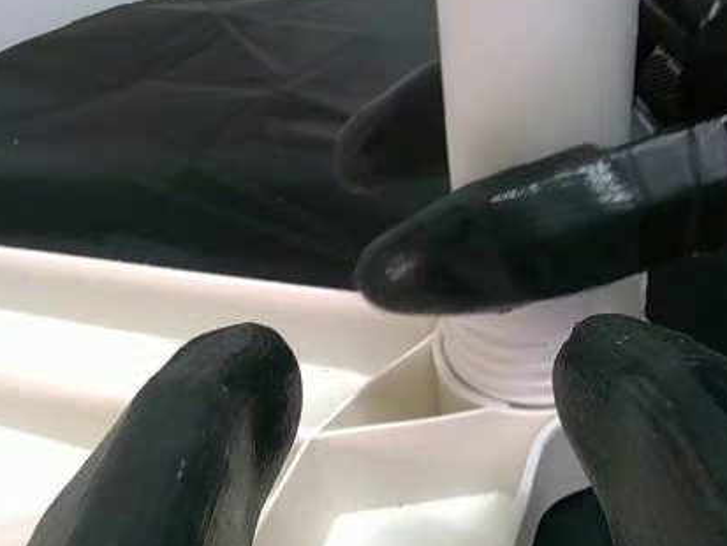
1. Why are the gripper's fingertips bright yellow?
They aren't yellow; they're black.
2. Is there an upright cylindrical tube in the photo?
Yes, there is.
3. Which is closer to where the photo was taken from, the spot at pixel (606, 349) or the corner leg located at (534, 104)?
the spot at pixel (606, 349)
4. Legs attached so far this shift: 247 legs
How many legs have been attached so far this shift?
So far this shift, 247 legs have been attached.
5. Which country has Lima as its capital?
Lima is the capital of Peru.
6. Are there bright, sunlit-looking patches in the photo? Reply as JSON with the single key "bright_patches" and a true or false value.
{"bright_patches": true}
